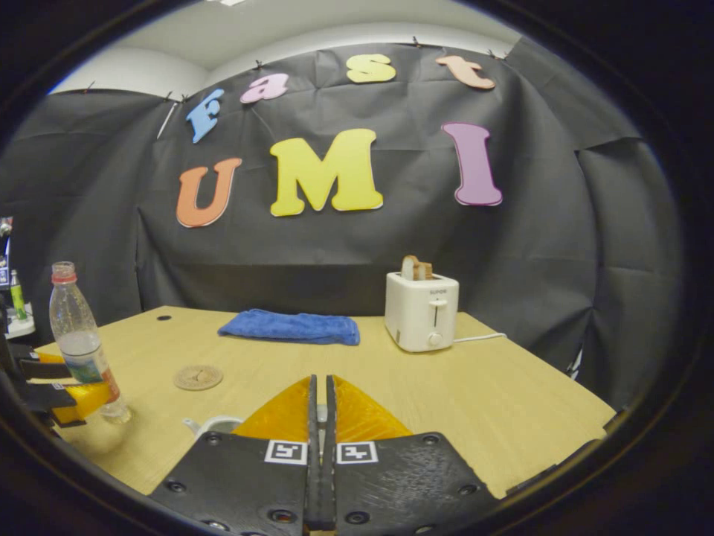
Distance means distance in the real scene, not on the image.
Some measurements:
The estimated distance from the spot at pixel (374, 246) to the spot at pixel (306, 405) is 59.6 centimetres.
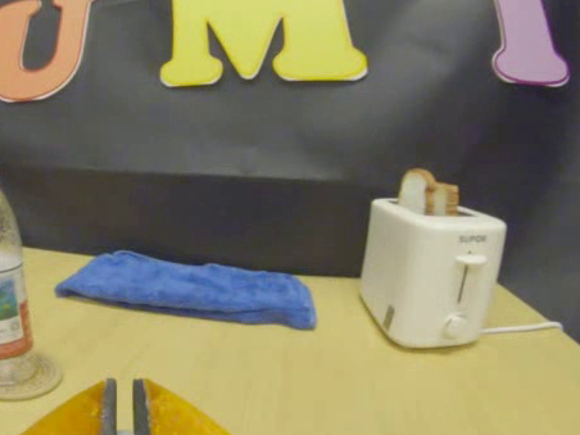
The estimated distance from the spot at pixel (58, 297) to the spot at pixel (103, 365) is 20.8 centimetres.
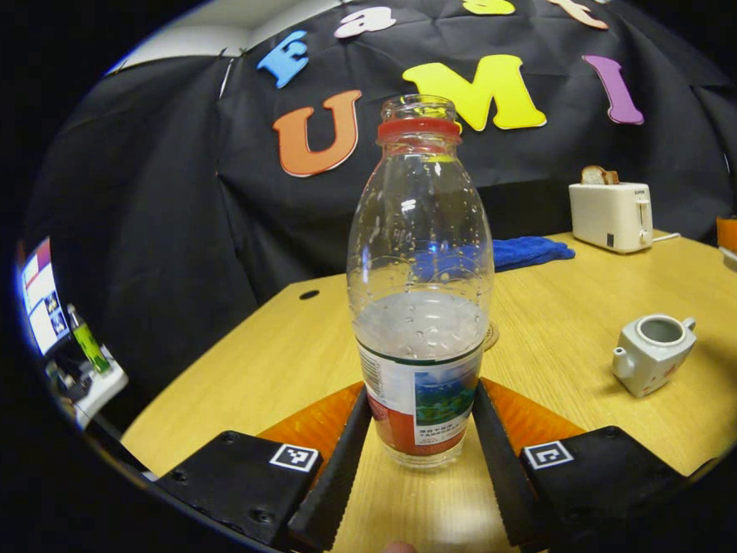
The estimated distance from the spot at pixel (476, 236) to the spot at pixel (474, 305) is 2.9 centimetres.
